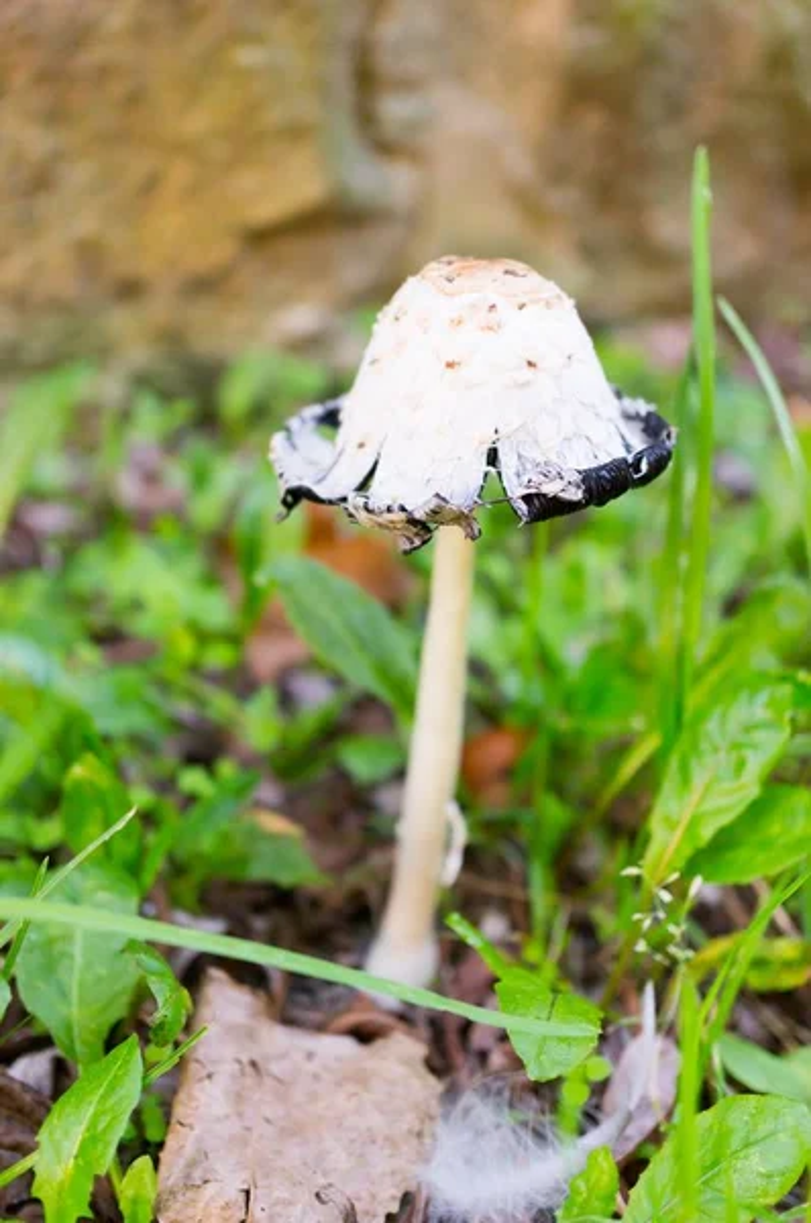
Prompt: Teleop here, how wide is the mushroom at [430, 477] so I can set the jaws? No need to be exact.
Response: Approx. 70mm.

Prompt: Let's figure out how wide the fallen leaf at [292, 1120] is. No need to be exact.
Response: Approx. 50mm.

Prompt: i need the depth for the fallen leaf at [292, 1120]
No need to be exact.
Response: Approx. 331mm.

Prompt: Judging by the image, how wide do you think the broad green leaf at [80, 967] is? No need to be exact.
Response: Approx. 23mm.

Prompt: The mushroom at [430, 477], length end to end? No need to be exact.
Response: Approx. 133mm.

Prompt: Which lies at the greater depth: the mushroom stem at [428, 771] or the mushroom at [430, 477]?
Response: The mushroom stem.

